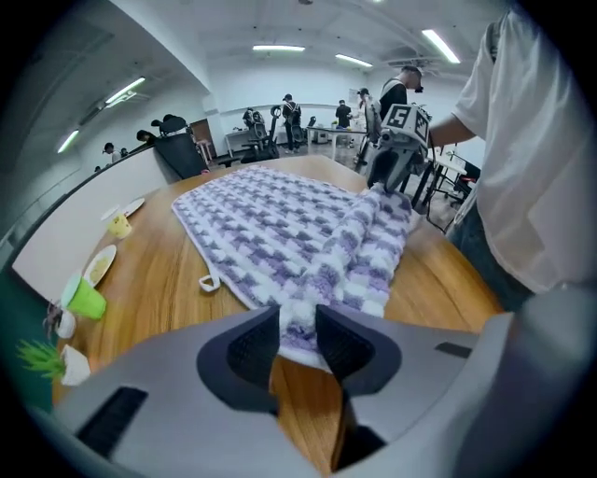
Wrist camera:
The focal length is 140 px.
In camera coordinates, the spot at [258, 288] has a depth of 0.15 meters.
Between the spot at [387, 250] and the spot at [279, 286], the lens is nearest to the spot at [279, 286].
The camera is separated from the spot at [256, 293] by 0.15 meters.
